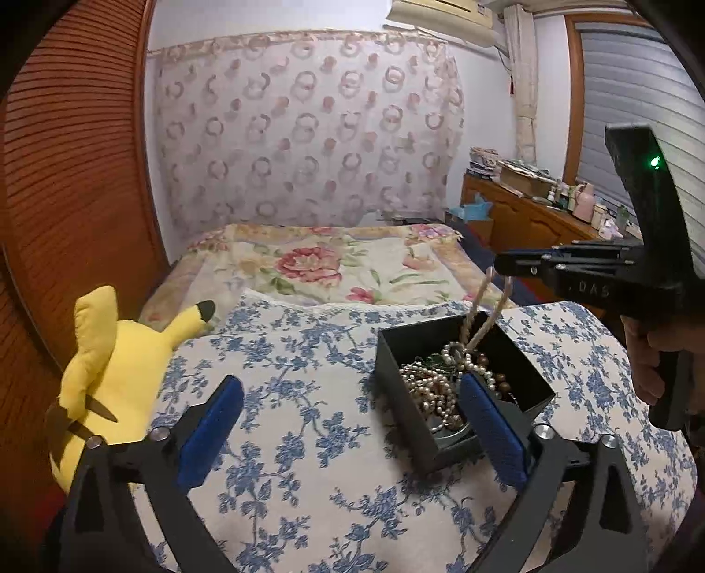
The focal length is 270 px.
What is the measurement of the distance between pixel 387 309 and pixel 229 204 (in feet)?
5.226

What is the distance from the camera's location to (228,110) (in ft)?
4.528

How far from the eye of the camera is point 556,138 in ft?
4.229

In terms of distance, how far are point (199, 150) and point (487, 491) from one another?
85.13 inches

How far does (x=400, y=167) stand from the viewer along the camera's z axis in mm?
1867

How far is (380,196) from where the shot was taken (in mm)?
1993

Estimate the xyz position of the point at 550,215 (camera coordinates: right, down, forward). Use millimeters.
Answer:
(1165, -497, 1218)

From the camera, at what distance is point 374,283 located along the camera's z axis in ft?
3.142

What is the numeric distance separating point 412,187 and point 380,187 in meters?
0.254

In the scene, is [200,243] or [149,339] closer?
[149,339]

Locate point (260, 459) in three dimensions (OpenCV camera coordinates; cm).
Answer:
(-7.8, 13.5, 19.2)

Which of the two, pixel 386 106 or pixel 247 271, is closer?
pixel 247 271

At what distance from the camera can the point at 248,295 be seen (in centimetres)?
77.0

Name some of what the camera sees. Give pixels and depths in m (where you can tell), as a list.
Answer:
- blue-flowered cloth (309, 383): 0.264 m
- bed (335, 264): 1.054 m
- wardrobe (66, 176)
- pearl strand (488, 325)

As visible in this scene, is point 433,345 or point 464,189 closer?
point 433,345

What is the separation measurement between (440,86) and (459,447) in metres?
2.273

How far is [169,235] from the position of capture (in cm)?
175.6

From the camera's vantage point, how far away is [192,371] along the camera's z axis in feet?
0.862
